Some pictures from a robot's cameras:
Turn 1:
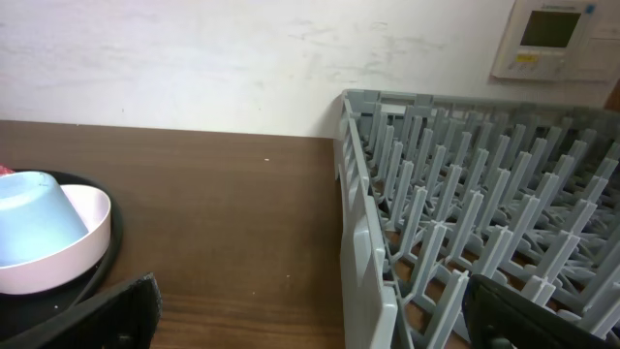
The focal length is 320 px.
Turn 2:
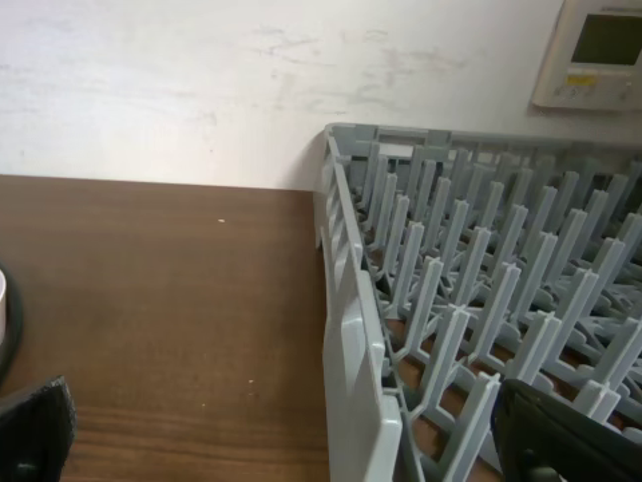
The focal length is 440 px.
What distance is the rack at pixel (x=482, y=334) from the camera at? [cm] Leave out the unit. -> 33.9
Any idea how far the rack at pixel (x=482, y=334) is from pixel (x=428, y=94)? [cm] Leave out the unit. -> 34.7
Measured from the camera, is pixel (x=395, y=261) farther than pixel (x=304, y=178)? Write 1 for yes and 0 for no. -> 0
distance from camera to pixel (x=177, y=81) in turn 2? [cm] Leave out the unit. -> 53.3
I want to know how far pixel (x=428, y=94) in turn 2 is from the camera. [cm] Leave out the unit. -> 57.0
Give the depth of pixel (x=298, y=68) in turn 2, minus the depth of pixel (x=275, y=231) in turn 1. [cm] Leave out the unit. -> 16.5
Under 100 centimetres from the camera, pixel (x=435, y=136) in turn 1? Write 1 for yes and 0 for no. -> 1
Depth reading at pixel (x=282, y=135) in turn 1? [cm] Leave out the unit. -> 62.2
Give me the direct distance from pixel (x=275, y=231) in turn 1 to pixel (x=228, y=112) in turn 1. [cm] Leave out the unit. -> 31.2
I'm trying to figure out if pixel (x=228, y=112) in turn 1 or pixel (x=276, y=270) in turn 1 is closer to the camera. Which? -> pixel (x=276, y=270) in turn 1
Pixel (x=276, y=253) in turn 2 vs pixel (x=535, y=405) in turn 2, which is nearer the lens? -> pixel (x=535, y=405) in turn 2
